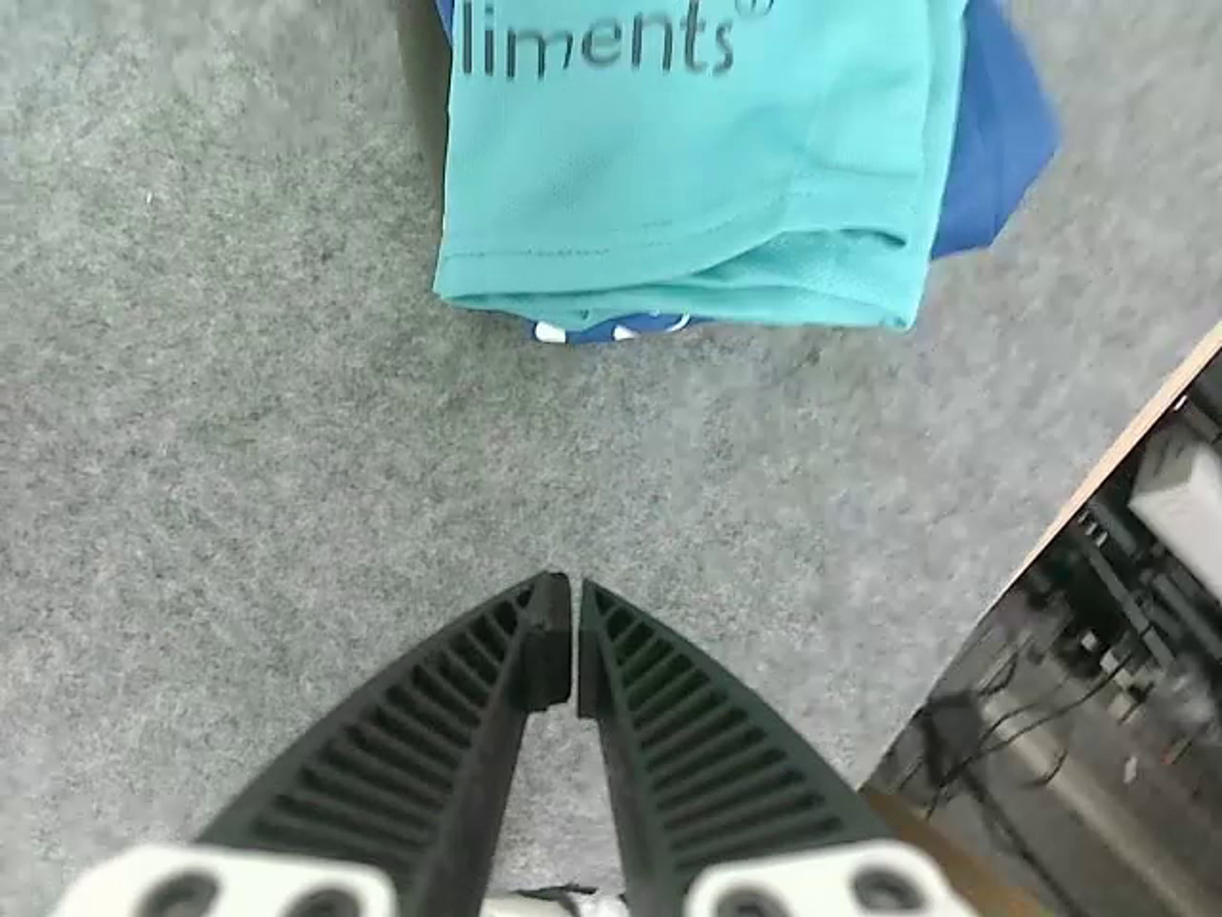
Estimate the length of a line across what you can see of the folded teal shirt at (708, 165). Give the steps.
Real span ≈ 13.3 cm
Endpoints: (447, 165), (946, 165)
Apparent span = 946 − 447 = 499 px
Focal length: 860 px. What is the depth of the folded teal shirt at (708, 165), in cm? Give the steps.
Distance = focal length × real span / apparent span = 860 × 13.3 / 499 = 22.9 cm
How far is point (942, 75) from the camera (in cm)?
21.9
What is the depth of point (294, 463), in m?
0.272
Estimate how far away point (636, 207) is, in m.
0.231
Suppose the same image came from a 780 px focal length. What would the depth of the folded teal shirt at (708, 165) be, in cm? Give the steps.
Distance = focal length × real span / apparent span = 780 × 13.3 / 499 = 20.8 cm
